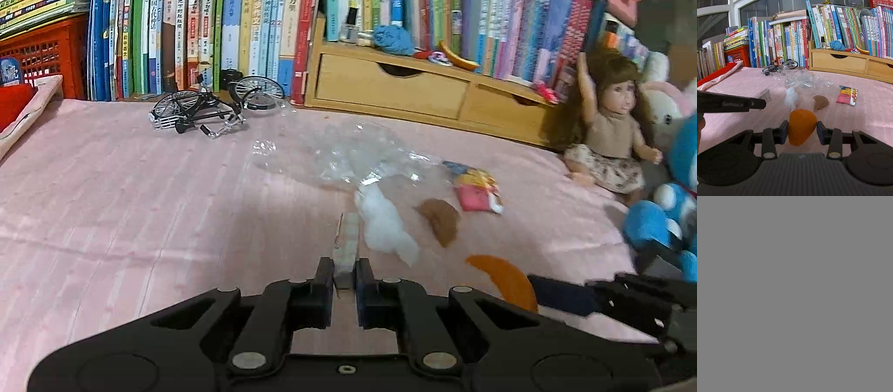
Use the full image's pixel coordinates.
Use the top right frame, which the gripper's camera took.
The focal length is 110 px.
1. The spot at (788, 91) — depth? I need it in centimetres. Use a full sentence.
The estimated depth of the spot at (788, 91) from the camera is 25.8 cm.
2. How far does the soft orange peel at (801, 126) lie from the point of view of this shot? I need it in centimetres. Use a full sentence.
In this image, the depth of the soft orange peel at (801, 126) is roughly 12.4 cm.
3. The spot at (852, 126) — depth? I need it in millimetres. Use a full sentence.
From the lens, the spot at (852, 126) is about 194 mm away.
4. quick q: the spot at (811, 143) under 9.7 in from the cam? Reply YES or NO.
YES
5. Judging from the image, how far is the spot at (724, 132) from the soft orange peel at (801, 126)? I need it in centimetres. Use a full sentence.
In the real scene, the spot at (724, 132) and the soft orange peel at (801, 126) are separated by 18.9 cm, point to point.
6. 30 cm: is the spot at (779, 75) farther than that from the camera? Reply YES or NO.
YES
